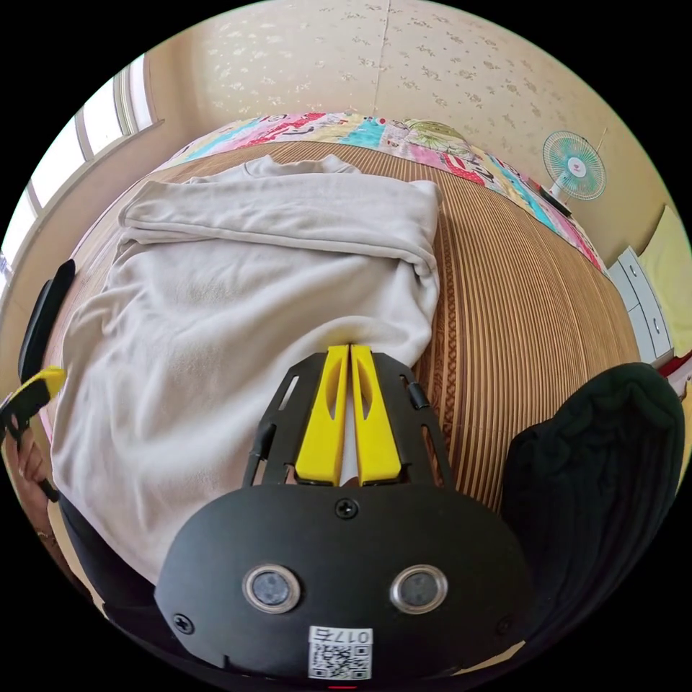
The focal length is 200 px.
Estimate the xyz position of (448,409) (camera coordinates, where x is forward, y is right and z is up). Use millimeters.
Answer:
(173, 99, -55)

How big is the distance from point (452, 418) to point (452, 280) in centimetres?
17.5

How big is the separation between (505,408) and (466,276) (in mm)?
179

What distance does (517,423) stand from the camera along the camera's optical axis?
0.166 metres

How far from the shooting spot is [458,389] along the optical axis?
18.0cm

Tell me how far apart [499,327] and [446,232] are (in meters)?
0.182

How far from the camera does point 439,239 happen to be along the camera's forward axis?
0.869ft

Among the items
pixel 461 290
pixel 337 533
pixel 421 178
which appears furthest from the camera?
pixel 421 178

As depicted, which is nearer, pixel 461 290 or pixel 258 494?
pixel 258 494

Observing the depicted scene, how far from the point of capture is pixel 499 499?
5.42 inches

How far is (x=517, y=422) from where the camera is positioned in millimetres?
167

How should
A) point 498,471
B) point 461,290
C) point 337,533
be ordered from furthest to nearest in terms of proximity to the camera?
1. point 461,290
2. point 498,471
3. point 337,533

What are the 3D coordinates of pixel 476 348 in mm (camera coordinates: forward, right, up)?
(197, 147, 5)

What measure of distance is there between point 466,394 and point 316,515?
0.618 ft

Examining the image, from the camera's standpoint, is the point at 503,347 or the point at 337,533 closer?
the point at 337,533

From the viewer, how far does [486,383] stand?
0.600 feet

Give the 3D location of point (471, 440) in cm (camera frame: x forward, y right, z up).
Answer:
(16.2, 12.3, -8.5)

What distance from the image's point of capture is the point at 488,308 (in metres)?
0.219

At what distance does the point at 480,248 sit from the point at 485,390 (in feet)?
0.817

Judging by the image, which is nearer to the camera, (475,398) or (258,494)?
(258,494)

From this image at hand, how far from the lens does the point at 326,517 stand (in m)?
0.041

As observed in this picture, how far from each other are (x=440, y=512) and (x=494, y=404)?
0.188 meters

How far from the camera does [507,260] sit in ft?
0.872
